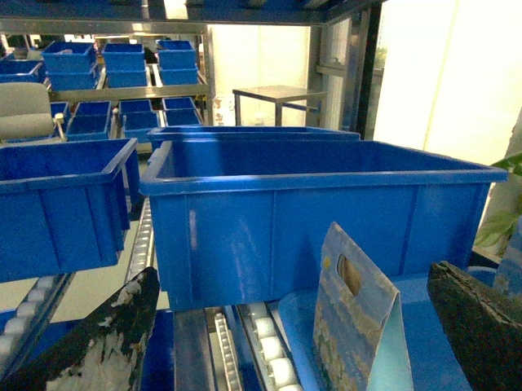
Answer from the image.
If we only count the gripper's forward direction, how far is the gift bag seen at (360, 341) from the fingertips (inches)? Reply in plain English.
The gift bag seen at (360, 341) lies ahead of the gripper tips, along the gripper axis, by 3 inches.

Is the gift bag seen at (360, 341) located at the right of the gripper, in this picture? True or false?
True

